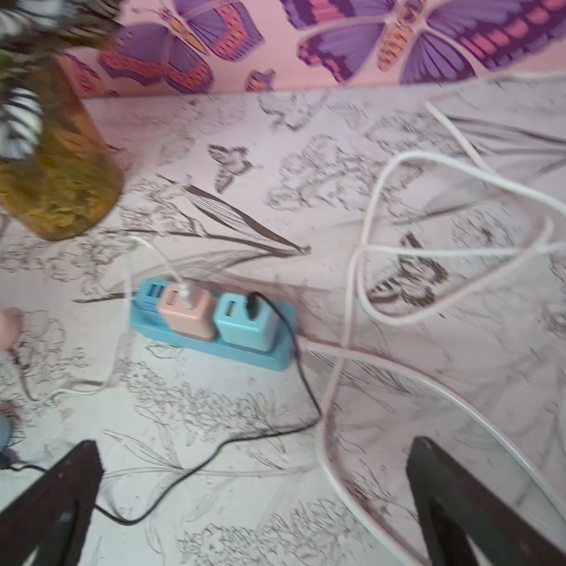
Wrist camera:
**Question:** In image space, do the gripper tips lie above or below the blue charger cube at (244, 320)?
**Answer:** Below.

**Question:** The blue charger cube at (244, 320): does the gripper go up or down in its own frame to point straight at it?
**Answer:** Down.

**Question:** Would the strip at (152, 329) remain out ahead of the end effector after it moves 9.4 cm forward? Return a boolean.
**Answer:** True

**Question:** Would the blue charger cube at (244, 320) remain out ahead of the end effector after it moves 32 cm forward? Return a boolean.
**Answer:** False

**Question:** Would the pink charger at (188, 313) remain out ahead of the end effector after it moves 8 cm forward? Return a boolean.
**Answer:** True

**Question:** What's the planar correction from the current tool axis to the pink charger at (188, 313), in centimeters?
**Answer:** 5.1 cm to the left; 4.3 cm down.

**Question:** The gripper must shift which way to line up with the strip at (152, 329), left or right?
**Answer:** Left.

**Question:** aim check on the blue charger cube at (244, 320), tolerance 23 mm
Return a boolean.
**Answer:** False

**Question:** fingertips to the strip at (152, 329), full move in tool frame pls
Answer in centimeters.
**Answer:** 9.6 cm to the left; 8.4 cm down; 18.0 cm forward.

